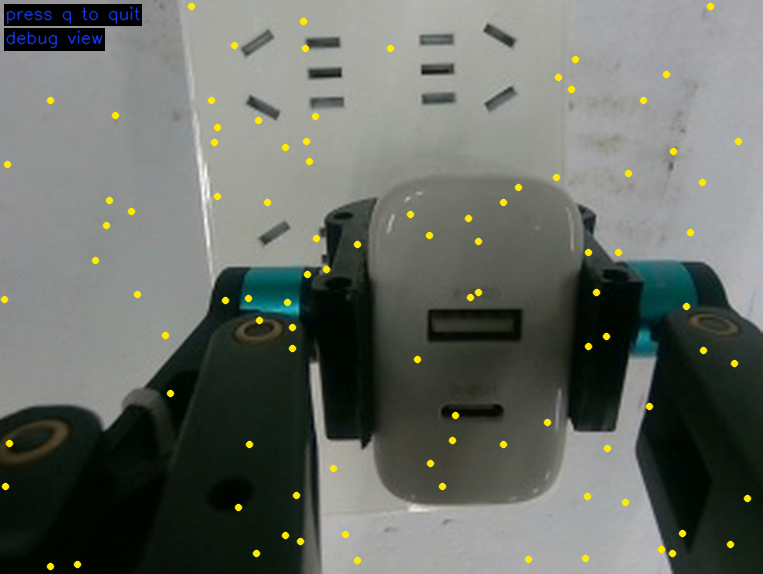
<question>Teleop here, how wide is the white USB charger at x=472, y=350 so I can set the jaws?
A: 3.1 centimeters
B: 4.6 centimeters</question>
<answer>A</answer>
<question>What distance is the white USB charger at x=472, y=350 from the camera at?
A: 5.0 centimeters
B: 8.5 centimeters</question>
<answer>B</answer>
